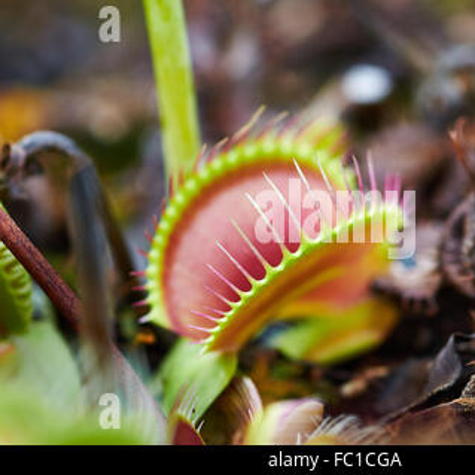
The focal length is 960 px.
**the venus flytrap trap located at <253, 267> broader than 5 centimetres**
No.

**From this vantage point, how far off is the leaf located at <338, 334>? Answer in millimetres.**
Close to 90 millimetres.

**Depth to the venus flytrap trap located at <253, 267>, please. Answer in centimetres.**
Roughly 7.8 centimetres.

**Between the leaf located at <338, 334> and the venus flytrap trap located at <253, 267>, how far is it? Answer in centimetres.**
roughly 1.6 centimetres

